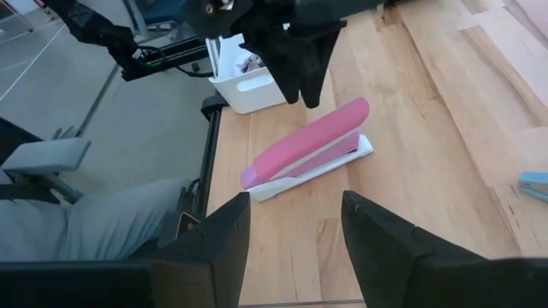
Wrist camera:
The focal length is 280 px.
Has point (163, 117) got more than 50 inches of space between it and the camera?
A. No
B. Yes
B. Yes
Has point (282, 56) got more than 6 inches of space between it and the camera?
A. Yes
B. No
A. Yes
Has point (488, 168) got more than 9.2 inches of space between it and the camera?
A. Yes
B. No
A. Yes
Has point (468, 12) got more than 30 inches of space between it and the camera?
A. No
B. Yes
A. No
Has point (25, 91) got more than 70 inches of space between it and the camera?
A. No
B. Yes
B. Yes
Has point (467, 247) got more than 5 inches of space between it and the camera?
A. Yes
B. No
A. Yes
